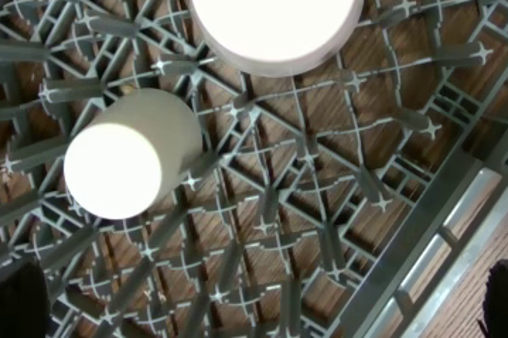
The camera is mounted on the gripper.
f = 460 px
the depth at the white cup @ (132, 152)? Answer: 25.7 cm.
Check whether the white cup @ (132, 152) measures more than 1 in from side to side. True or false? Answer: True.
